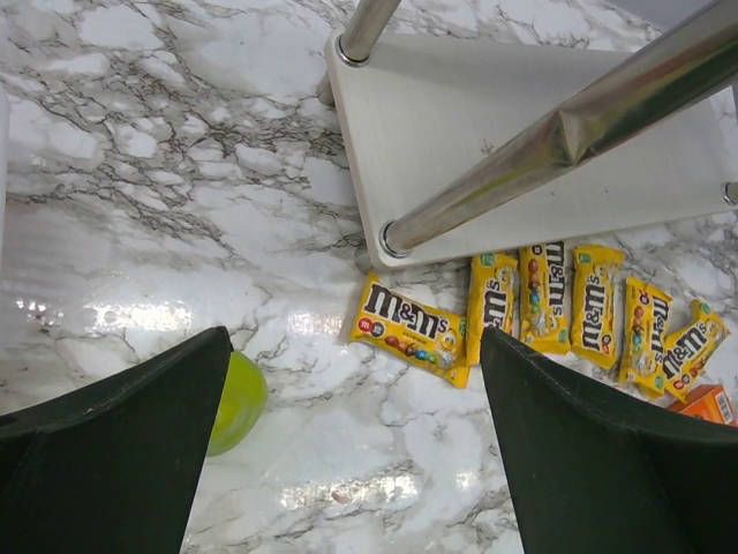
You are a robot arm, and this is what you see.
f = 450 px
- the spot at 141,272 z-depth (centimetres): 33.4
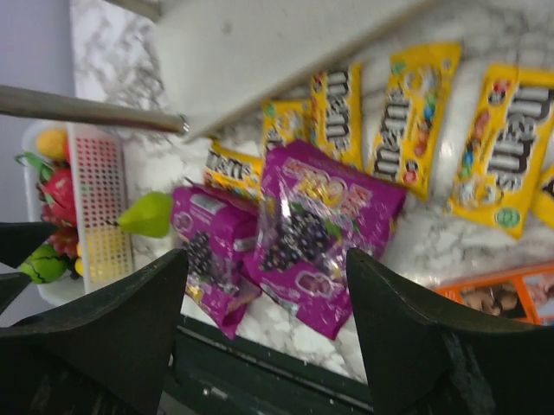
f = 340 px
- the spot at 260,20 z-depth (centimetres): 33.9
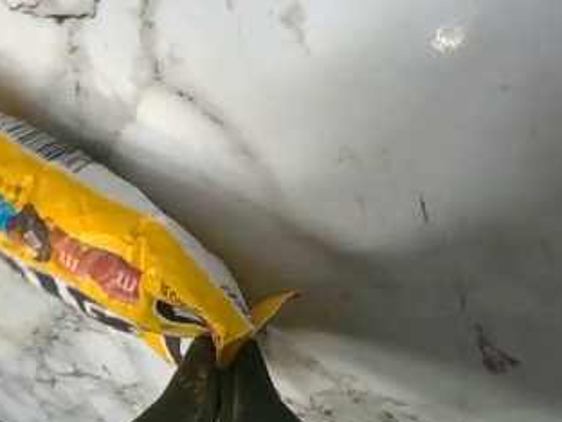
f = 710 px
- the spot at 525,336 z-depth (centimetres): 11.1
